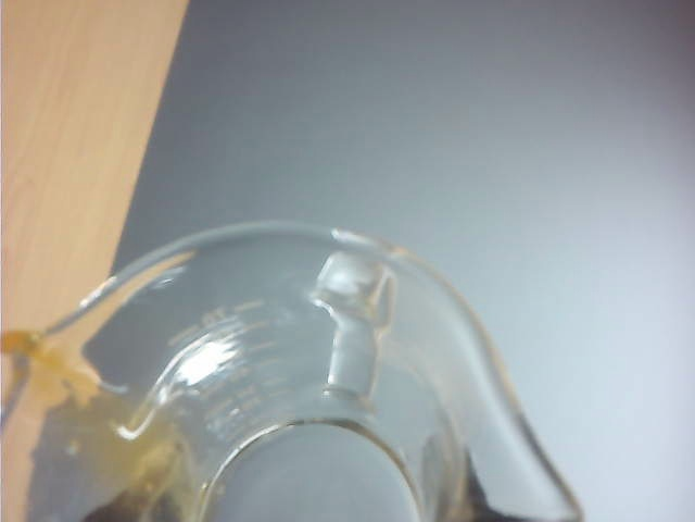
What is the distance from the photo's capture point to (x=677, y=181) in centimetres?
72.4

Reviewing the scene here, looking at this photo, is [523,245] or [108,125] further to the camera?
[523,245]

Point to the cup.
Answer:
(327, 404)

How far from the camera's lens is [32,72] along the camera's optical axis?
0.427m

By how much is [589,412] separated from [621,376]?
0.068 m

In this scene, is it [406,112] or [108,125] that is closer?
[108,125]

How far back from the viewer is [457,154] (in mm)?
718

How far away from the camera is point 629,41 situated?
77.2 centimetres

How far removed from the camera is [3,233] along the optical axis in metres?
0.428

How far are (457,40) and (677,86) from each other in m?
0.343

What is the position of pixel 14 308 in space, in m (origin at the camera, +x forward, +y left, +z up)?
(0.460, 0.315, -0.045)

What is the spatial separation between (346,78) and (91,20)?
13.26 inches

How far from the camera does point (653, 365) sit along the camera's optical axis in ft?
2.249

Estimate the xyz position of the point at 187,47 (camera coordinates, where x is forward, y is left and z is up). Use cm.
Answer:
(70.5, 23.6, 30.1)

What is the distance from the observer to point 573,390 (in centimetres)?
67.5

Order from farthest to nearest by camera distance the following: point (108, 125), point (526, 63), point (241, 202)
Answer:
point (526, 63) > point (241, 202) > point (108, 125)

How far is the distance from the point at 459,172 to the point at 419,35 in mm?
221

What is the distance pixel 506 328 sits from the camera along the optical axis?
2.230ft
